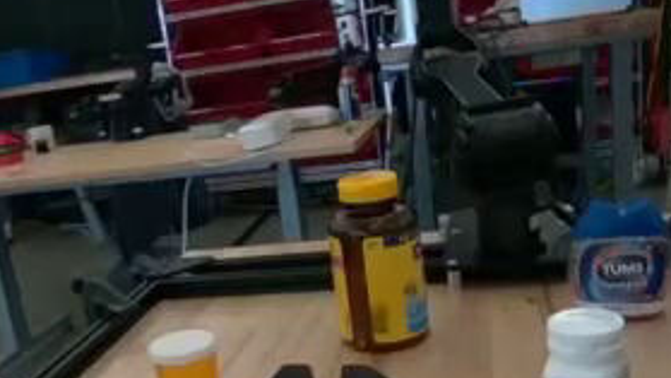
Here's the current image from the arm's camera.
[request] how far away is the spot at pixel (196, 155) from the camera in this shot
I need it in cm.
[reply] 261.2 cm
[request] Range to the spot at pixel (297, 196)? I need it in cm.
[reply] 263.4 cm
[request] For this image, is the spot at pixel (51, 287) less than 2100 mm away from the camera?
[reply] no
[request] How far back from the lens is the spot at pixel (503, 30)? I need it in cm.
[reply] 283.9 cm
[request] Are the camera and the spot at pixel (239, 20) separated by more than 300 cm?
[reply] yes
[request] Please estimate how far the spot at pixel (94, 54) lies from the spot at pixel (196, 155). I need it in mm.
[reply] 3305 mm
